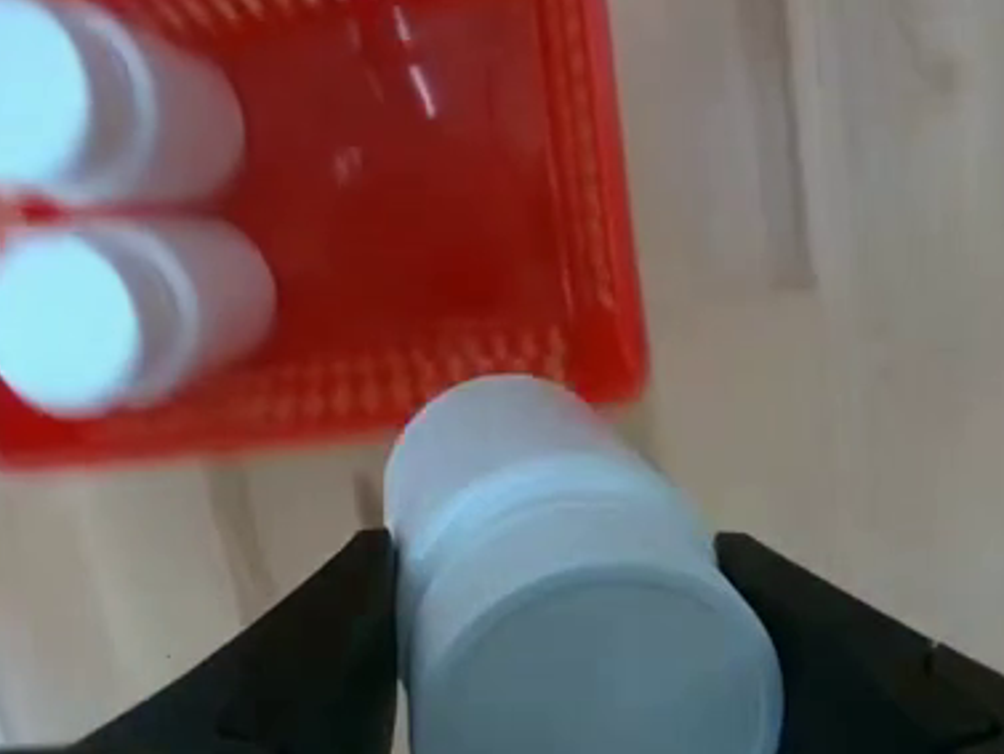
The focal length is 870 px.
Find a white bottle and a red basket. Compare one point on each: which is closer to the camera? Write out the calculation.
White bottle: pixel (81, 115), depth ≈ 16.1 cm
Red basket: pixel (424, 198), depth ≈ 22.9 cm
Depths: 16.1 < 22.9
Closer: white bottle
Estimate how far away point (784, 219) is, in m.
0.221
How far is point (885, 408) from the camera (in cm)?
22.8
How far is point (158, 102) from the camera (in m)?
0.178
